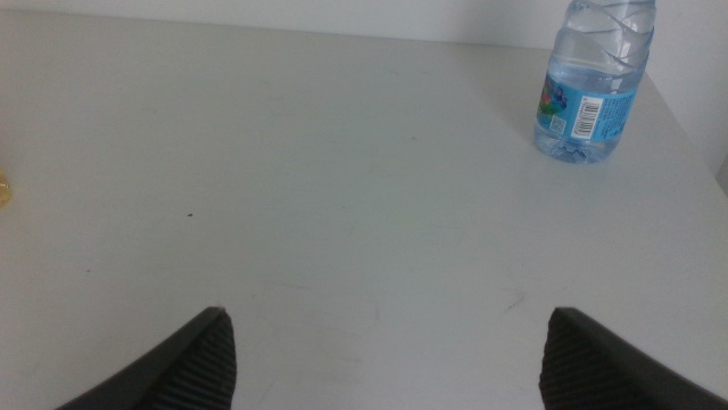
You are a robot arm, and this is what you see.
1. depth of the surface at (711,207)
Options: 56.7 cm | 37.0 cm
37.0 cm
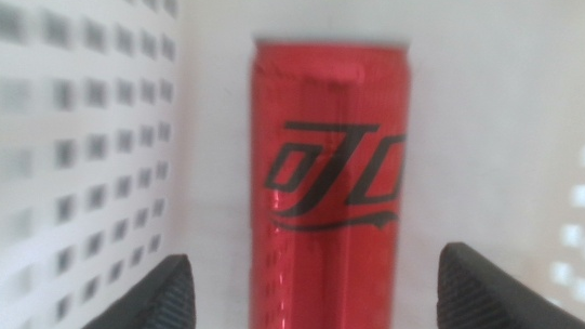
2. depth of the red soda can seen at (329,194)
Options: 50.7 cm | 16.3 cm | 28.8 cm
16.3 cm
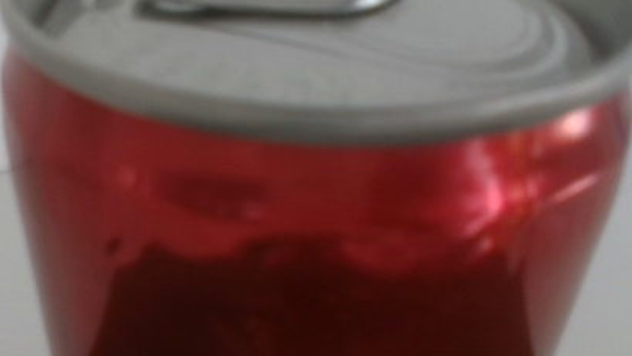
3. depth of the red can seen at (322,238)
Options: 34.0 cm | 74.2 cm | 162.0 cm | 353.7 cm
34.0 cm
